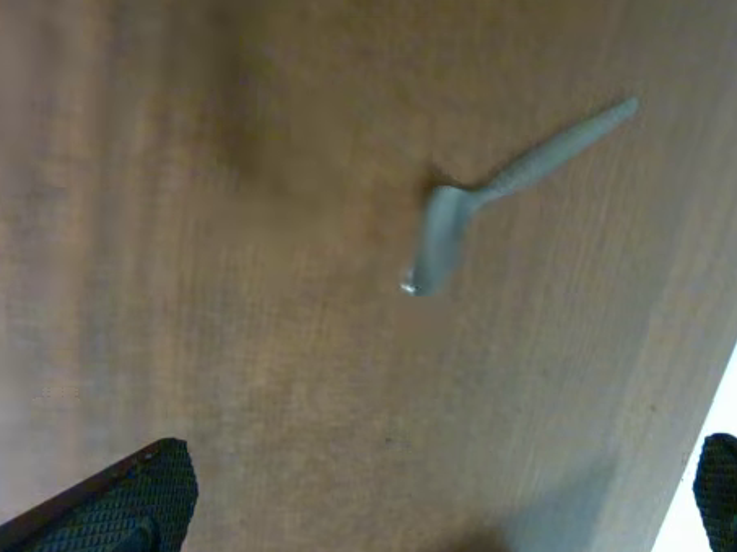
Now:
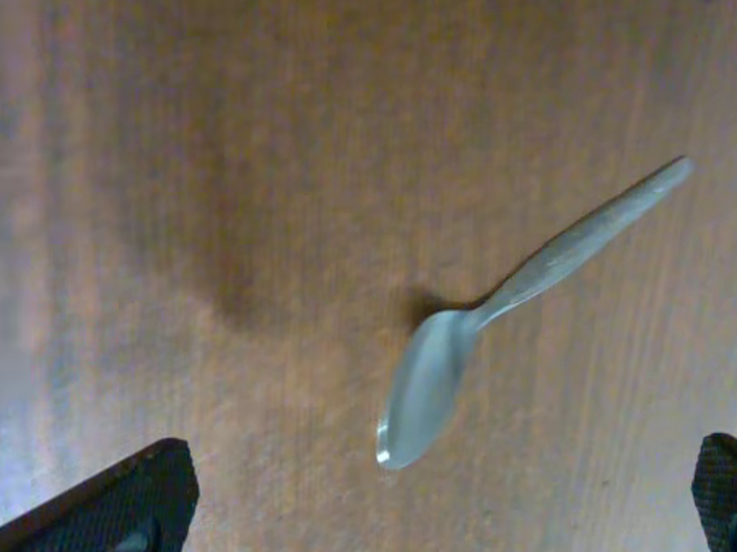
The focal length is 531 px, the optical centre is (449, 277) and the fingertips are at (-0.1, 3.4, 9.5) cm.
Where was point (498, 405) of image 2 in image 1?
[477, 284]
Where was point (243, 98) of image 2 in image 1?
out of view
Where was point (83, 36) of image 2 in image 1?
out of view
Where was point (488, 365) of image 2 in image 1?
[475, 246]
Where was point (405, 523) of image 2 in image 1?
[395, 378]
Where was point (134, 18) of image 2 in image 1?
out of view
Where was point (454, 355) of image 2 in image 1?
[456, 228]
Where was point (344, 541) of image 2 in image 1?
[346, 385]
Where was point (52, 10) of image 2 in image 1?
out of view
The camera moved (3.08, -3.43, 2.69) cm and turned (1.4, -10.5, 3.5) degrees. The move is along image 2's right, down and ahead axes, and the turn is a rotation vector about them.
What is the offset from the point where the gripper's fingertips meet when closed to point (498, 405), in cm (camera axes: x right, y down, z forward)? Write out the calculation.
Same point in image 1: (477, 284)
Lens distortion: small
With the camera's turn undone = (477, 284) rotated by (-1.4, 10.5, -3.5) degrees = (577, 293)
Disparity in y = 293 - 405 = -112 px
Pixels from centre = 293 - 277 = 16 px
Depth = (focal length × move down - pixels from centre × move ahead) / disparity = (531 × (-3.43) - 16 × 2.69) / (-112) = (-1821.33 - 43.04) / (-112) = -1864.37 / (-112) = 16.6 cm
Right of the camera = (x - centre x) × depth / focal length = (498 - 449) × 16.6 / 531 = 1.5 cm
Down from the camera = (y - centre y) × depth / focal length = (405 - 277) × 16.6 / 531 = 4.0 cm
Offset = (right, down, depth) - fingertips = (1.5, 4.0, 16.6) - (-0.1, 3.4, 9.5) = (1.6, 0.6, 7.1) cm
Between the fingers? no
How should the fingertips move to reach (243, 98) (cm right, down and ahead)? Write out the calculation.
Same point in image 1: out of view, so can't triangulate
Depth ≈ 10.3 cm
Right of the camera = (x - centre x) × depth / focal length = (243 - 449) × 10.3 / 531 = -4.0 cm
Down from the camera = (y - centre y) × depth / focal length = (98 - 277) × 10.3 / 531 = -3.5 cm
Offset = (right, down, depth) - fingertips = (-4.0, -3.5, 10.3) - (-0.1, 3.4, 9.5) = (-3.9, -6.9, 0.8) cm
Between the fingers? no
